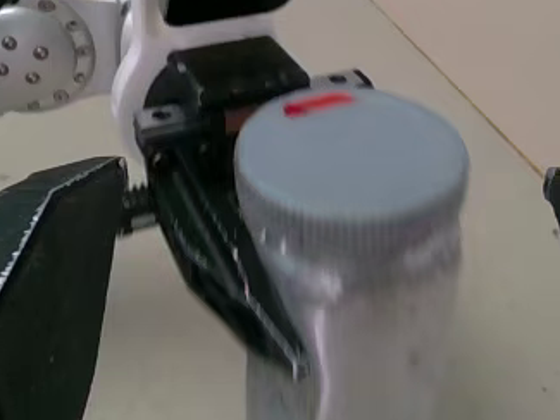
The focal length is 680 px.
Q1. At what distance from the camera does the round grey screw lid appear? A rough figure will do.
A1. approximately 13 cm

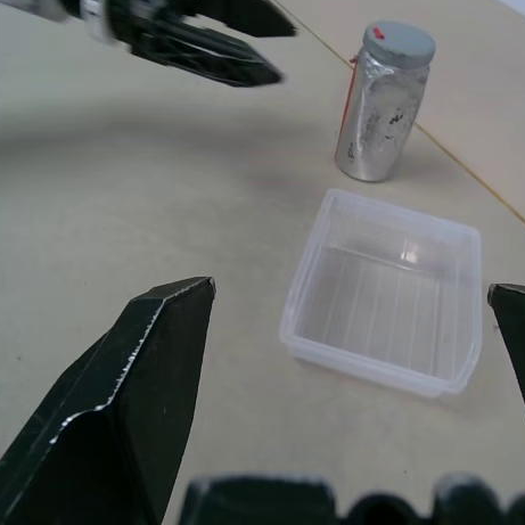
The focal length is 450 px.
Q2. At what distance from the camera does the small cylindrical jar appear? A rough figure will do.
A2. approximately 29 cm

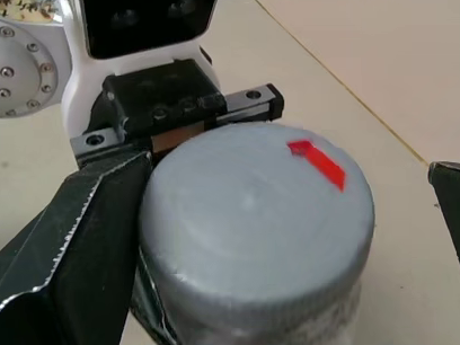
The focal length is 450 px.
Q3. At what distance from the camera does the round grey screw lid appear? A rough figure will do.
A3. approximately 8 cm

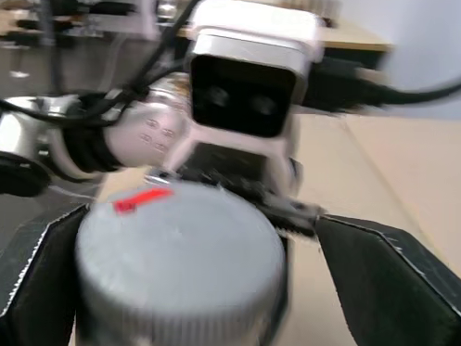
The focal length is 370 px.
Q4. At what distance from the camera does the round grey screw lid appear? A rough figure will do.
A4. approximately 8 cm

